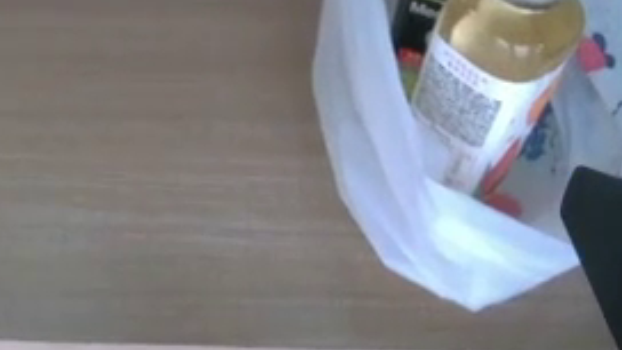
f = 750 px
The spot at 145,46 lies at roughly 534 mm from the camera.
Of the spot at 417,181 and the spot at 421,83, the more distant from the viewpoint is the spot at 421,83.
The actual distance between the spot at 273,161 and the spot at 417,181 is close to 142 mm.
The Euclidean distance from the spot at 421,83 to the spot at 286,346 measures 160 mm.
